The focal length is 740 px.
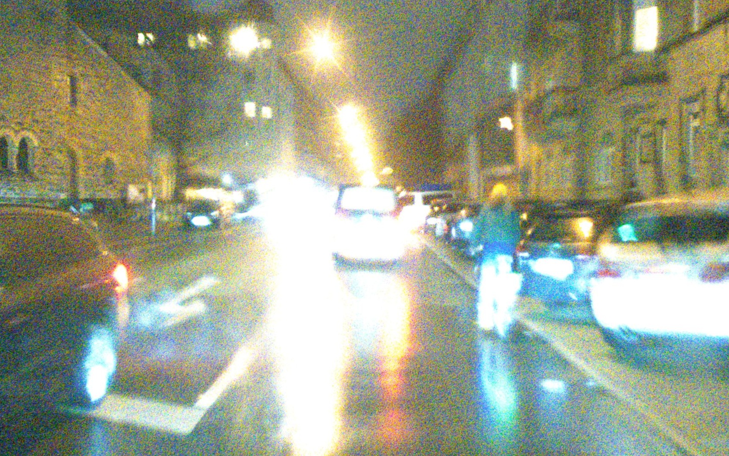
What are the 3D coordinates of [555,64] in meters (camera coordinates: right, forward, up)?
(8.94, 34.10, 7.25)

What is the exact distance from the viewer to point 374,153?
204 feet

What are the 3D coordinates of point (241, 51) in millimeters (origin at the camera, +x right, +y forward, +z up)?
(-12632, 75967, 17353)

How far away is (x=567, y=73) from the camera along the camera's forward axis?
31978 millimetres

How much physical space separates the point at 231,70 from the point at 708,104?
63085 mm

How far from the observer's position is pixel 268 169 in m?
76.7

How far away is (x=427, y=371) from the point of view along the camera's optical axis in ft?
23.1

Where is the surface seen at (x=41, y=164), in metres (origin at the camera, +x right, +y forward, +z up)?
(-14.97, 34.58, 2.82)

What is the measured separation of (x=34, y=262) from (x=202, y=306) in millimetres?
6286

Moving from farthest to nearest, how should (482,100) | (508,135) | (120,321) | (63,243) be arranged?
(482,100)
(508,135)
(120,321)
(63,243)

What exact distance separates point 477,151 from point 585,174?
3694 cm

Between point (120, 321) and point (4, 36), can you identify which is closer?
point (120, 321)

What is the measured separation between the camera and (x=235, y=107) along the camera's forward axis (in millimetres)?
76659

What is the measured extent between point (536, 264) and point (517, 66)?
128ft

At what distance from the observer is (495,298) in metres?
8.86

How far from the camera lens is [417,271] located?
56.7 feet

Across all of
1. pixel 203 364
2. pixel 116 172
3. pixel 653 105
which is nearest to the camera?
pixel 203 364

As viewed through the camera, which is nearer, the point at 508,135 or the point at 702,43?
the point at 702,43

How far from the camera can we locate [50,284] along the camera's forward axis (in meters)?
4.87

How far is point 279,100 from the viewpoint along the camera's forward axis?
78000 mm

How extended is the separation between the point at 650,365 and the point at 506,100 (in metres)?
39.9

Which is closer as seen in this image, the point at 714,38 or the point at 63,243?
the point at 63,243

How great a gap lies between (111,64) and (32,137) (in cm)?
719
